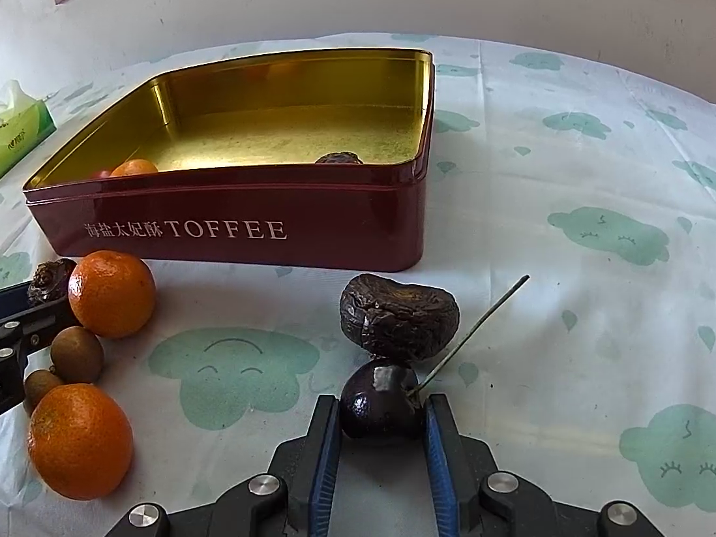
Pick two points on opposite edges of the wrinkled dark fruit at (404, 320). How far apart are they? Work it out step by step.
Actual span ≈ 3.9 cm
Endpoints: (339, 308), (455, 331)
Span in pixels = √((455 − 339)² + (331 − 308)²) = 118 px
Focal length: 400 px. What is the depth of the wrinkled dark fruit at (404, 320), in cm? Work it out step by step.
Depth = focal length × actual span / span in pixels = 400 × 3.9 / 118 = 13.2 cm
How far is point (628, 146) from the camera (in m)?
0.255
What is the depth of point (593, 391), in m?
0.131
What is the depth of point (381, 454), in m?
0.121
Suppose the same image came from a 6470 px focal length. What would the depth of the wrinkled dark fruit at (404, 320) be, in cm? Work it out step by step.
Depth = focal length × actual span / span in pixels = 6470 × 3.9 / 118 = 213.8 cm
